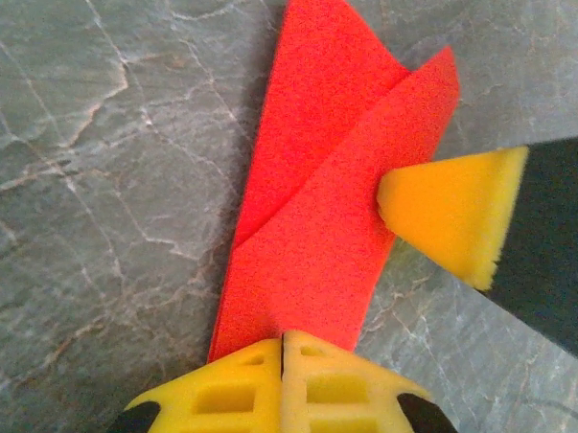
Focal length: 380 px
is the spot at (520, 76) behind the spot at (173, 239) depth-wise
Yep.

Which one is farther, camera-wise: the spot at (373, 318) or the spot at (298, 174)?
The spot at (373, 318).

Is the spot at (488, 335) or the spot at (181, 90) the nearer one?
The spot at (181, 90).

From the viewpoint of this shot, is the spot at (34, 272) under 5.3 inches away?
Yep.

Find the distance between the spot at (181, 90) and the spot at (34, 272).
1.7 inches.

